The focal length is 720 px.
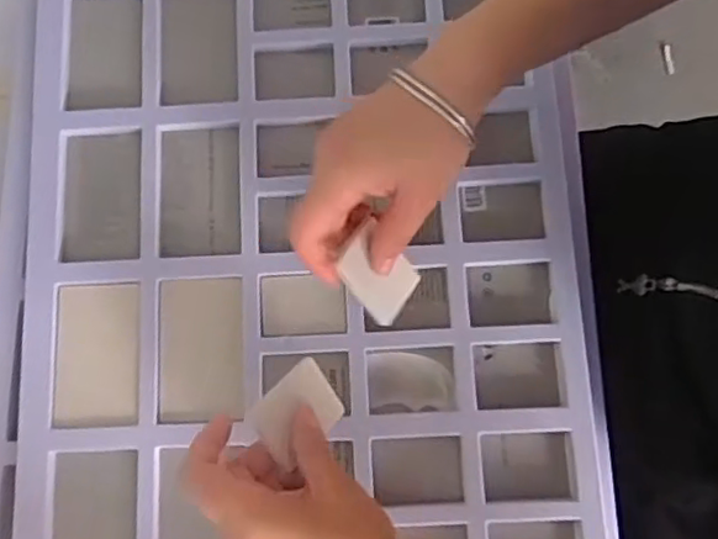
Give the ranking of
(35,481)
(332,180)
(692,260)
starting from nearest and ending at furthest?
(332,180) < (35,481) < (692,260)

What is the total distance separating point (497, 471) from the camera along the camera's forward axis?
18.12 inches

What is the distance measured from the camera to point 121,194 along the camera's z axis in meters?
0.478

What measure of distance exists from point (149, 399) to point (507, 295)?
0.235 metres

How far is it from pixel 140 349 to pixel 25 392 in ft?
0.258

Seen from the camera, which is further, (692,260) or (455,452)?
(692,260)

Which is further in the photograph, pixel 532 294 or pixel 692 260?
pixel 692 260

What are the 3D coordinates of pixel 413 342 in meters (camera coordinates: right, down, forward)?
(0.034, 0.045, 0.458)

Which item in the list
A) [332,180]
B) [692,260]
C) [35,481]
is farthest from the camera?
[692,260]

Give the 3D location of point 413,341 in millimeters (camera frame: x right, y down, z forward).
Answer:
(34, 44, 458)

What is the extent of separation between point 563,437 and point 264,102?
0.283 metres

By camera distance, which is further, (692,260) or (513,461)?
(692,260)

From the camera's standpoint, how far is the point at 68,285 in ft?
1.498

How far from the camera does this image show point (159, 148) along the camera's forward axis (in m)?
0.479

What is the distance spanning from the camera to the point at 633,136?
619 millimetres

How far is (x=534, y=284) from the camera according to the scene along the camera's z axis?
1.540 ft

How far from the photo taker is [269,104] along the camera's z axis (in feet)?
1.568

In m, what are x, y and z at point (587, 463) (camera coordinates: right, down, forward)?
(0.136, 0.115, 0.448)

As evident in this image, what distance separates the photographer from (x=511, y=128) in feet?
1.582

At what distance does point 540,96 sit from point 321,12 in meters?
0.162

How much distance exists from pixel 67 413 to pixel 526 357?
0.940 feet

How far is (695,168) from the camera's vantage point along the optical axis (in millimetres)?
562

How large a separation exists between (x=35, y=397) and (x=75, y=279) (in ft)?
0.256
